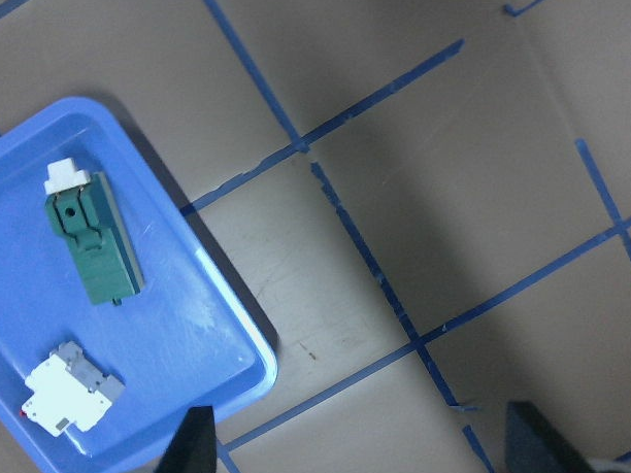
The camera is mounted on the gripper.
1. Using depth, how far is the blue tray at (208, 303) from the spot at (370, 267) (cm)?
The distance is about 16.7 cm.
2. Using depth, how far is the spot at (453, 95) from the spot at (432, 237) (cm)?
The distance is about 13.9 cm.
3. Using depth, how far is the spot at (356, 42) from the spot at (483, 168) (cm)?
The distance is about 17.3 cm.
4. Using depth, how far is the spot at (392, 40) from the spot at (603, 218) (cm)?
The distance is about 28.0 cm.
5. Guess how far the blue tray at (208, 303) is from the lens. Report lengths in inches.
Estimated at 18.8 in.
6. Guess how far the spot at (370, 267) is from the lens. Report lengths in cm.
Roughly 48.4 cm from the viewpoint.
